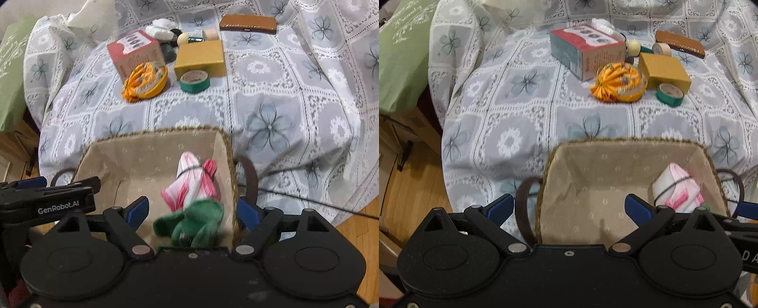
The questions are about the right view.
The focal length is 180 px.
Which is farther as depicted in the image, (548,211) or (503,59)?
(503,59)

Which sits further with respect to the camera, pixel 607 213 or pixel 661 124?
pixel 607 213

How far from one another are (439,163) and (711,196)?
1.350 m

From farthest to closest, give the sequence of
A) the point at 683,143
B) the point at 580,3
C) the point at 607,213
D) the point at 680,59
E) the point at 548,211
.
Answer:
1. the point at 580,3
2. the point at 680,59
3. the point at 607,213
4. the point at 683,143
5. the point at 548,211

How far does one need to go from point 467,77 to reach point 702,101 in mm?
505

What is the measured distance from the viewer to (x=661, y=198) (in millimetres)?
219

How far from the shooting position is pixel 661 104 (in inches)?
9.78

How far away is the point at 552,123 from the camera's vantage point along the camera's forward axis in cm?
25.4

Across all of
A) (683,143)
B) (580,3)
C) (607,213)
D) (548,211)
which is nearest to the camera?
(548,211)

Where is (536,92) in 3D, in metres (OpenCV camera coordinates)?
(-0.058, -0.108, 0.293)

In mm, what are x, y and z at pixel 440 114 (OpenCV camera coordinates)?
(-301, -93, 326)

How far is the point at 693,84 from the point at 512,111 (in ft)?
1.185

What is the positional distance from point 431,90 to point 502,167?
0.257 meters

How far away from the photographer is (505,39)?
0.443 m

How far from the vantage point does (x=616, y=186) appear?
0.277 metres

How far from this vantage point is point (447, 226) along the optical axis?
6.4cm

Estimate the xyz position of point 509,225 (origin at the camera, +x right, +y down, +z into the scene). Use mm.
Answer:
(-91, 108, 242)

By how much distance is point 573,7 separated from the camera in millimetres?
382

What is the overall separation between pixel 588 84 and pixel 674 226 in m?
0.272

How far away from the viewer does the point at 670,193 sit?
208 mm

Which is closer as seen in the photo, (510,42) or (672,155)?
(672,155)

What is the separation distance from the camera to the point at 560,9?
1.290 feet

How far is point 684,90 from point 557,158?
26.0 centimetres
